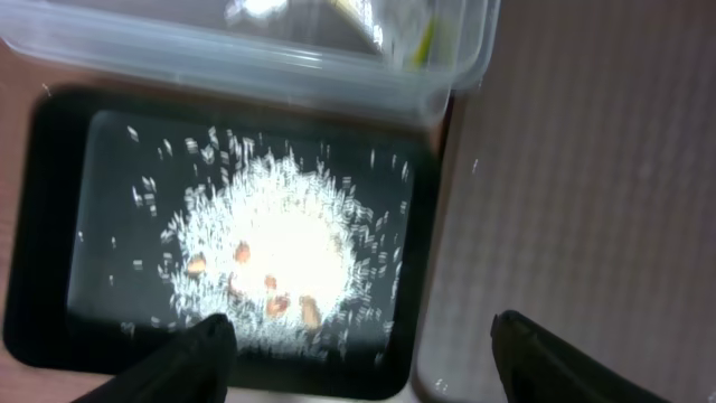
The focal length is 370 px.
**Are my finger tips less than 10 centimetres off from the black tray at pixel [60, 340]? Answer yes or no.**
no

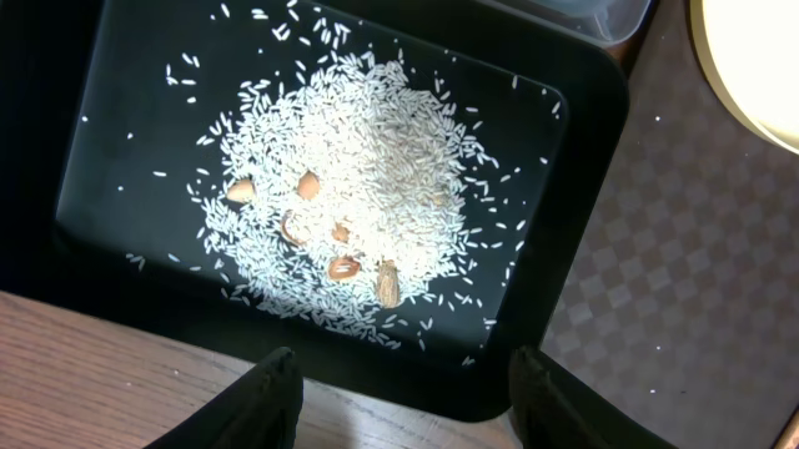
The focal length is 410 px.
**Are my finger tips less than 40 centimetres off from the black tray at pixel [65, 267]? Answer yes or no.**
yes

